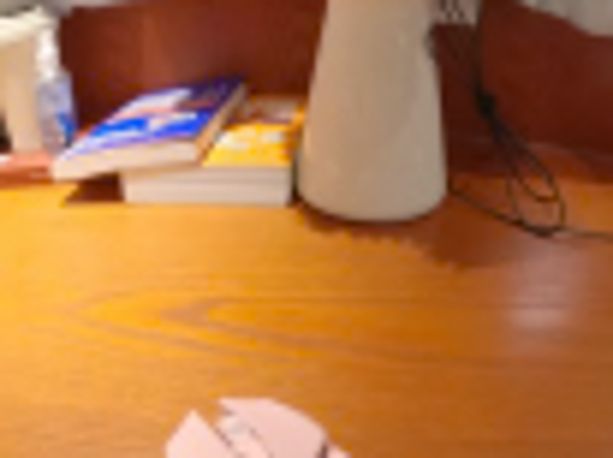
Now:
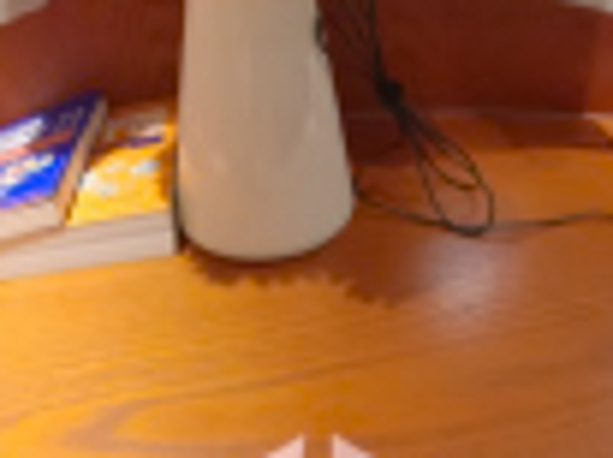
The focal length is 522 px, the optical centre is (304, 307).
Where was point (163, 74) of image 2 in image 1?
[300, 71]
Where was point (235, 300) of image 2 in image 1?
[330, 245]
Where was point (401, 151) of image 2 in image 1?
[494, 163]
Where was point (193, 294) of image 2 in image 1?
[296, 236]
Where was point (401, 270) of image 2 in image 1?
[474, 248]
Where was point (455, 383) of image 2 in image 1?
[501, 332]
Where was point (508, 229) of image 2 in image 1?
[576, 236]
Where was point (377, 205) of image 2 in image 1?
[466, 199]
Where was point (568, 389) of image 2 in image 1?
[600, 358]
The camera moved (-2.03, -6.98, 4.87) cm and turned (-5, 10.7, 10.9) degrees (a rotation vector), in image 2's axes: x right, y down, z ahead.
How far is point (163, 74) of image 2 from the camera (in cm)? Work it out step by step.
Same point in image 1: (300, 71)
Lens distortion: too large to triangulate
Depth ≈ 46.5 cm
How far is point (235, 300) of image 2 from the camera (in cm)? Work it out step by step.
Same point in image 1: (330, 245)
Lens distortion: small
With the camera's turn undone = (330, 245) rotated by (5, -10.7, -10.9) degrees = (215, 203)
Disparity in y = 203 - 300 = -97 px
Pixels from centre = 203 - 307 = -104 px
Depth = (focal length × move down - pixels from centre × move ahead) / disparity = (522 × (-6.98) - (-104) × 4.87) / (-97) = (-3643.56 - (-506.48)) / (-97) = -3137.08 / (-97) = 32.3 cm
